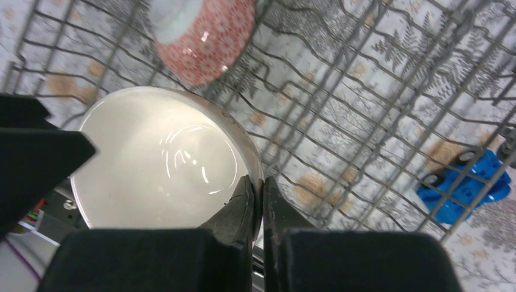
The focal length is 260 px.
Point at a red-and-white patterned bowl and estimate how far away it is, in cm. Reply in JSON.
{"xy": [203, 27], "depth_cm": 22.8}
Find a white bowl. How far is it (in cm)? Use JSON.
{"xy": [156, 182], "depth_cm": 18.5}
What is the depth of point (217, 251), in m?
0.039
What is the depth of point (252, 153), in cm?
13.5
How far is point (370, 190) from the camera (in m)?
0.341
